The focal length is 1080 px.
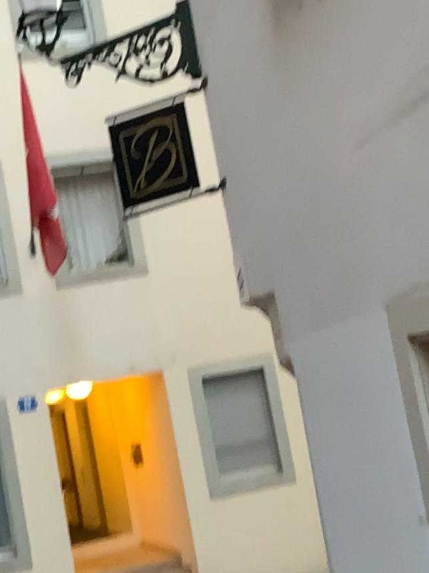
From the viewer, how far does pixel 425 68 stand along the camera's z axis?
3.09 m

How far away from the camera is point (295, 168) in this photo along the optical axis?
4.37 meters

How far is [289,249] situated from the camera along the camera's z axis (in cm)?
461

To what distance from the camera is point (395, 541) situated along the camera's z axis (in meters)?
3.90

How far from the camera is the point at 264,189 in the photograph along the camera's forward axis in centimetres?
487

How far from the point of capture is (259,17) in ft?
14.5

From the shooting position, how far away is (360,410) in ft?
13.1

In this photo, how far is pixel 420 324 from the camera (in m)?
3.32
